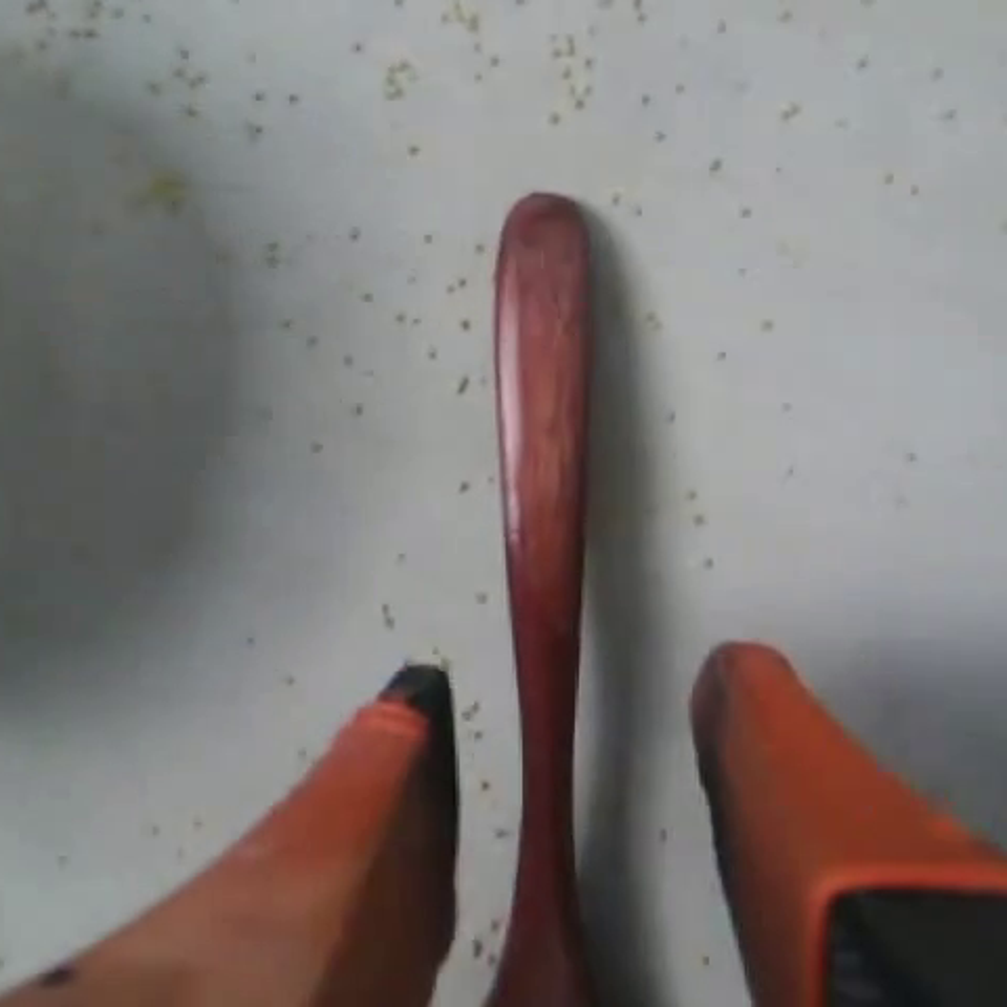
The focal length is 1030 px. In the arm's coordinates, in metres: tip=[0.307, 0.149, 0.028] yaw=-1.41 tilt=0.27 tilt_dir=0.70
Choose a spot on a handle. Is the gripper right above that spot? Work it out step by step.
Handle: at (540, 525)
Going straight down, the gripper lands at: (615, 643)
Error right in the image: about -0.011 m
Error up in the image: about 0.021 m
Image right, in the arm's axes = (cos(yaw), sin(yaw)) = (cos(-1.41), sin(-1.41)) = (0.160, -0.987)
Image up, in the arm's axes = (-sin(yaw), cos(yaw)) = (0.987, 0.160)
Move = error right * image right + error up * image up = -0.011 * (0.160, -0.987) + 0.021 * (0.987, 0.160) = (0.019, 0.014) m
Goal = tip + move = (0.307, 0.149) + (0.019, 0.014) = (0.326, 0.163) m
Length of the move = sqrt(0.019^2 + 0.014^2) = 0.024 m
Lined up (within 0.02 m)? 0.024 >= 0.02, so no
